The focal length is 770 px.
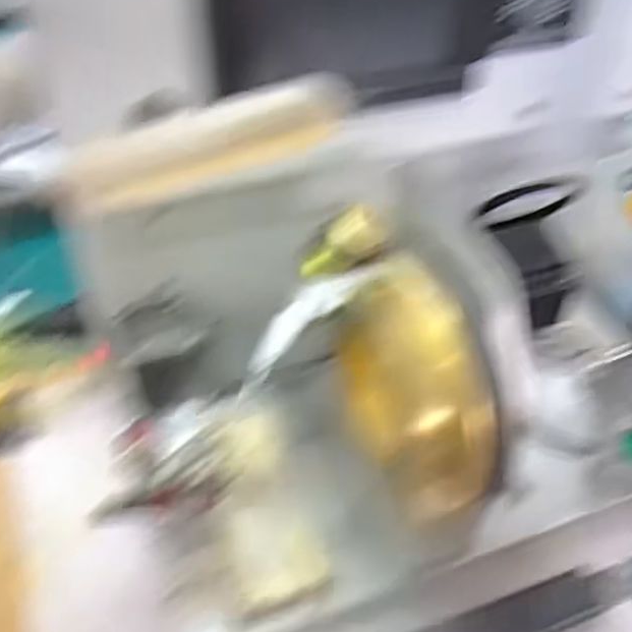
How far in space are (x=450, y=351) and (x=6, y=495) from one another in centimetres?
30.5

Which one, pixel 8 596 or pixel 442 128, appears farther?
pixel 8 596

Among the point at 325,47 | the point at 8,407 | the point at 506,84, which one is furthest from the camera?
the point at 8,407

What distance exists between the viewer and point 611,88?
0.422 m

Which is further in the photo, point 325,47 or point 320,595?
point 320,595

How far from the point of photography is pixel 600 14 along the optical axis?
38.2 cm

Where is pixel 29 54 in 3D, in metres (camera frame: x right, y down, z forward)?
(-0.113, -0.103, 0.305)

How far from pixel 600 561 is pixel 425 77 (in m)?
0.296

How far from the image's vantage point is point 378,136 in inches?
14.85

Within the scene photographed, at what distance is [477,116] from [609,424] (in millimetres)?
235

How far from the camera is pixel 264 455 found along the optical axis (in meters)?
0.458

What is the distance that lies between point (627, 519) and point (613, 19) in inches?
11.48

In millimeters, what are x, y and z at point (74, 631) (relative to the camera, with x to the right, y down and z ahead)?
(-124, 163, 413)

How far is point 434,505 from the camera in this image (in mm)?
329

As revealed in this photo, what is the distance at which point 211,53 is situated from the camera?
0.323 meters

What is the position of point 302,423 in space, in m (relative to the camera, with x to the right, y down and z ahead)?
(-0.008, 0.065, 0.472)

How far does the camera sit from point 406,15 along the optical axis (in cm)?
34.0

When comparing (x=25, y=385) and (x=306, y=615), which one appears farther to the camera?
(x=25, y=385)

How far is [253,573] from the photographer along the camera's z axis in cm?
41.3

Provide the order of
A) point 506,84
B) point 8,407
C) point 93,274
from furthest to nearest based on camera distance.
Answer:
point 8,407 > point 93,274 > point 506,84

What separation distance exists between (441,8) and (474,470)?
8.12 inches

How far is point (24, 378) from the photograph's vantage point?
21.22 inches

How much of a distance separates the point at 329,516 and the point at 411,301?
0.571ft
